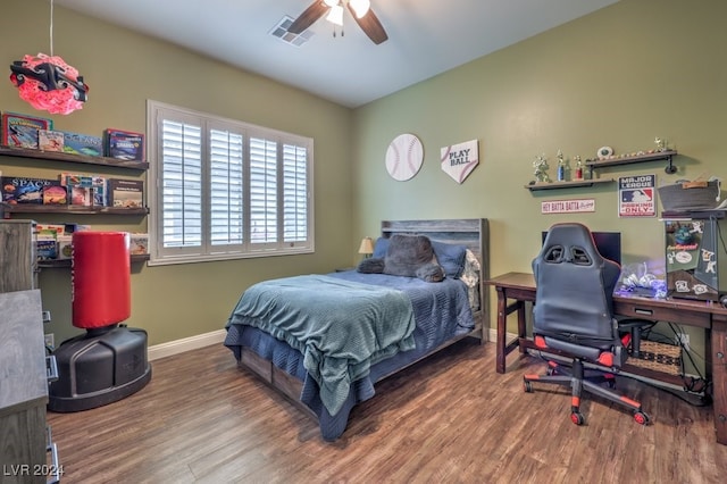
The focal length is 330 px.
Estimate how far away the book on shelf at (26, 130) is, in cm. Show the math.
Opposite edges: (0, 122), (52, 129)
Physical size: about 38.9 cm
Size in pixels = sqrt((52 - 0)^2 + (129 - 122)^2) = 52 px
Distance = focal length * physical size / size in pixels = 330 * 38.9 / 52 = 246.9 cm
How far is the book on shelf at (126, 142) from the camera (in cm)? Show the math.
Opposite edges: (103, 144), (145, 144)
Physical size: about 36.8 cm
Size in pixels = 145 - 103 = 42 px
Distance = focal length * physical size / size in pixels = 330 * 36.8 / 42 = 289.1 cm
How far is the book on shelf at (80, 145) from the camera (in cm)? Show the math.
Opposite edges: (63, 142), (103, 147)
Physical size: about 32.3 cm
Size in pixels = sqrt((103 - 63)^2 + (147 - 142)^2) = 40 px
Distance = focal length * physical size / size in pixels = 330 * 32.3 / 40 = 266.5 cm
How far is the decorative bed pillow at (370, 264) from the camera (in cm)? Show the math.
Opposite edges: (358, 265), (384, 265)
Physical size: about 28.8 cm
Size in pixels = 384 - 358 = 26 px
Distance = focal length * physical size / size in pixels = 330 * 28.8 / 26 = 365.5 cm
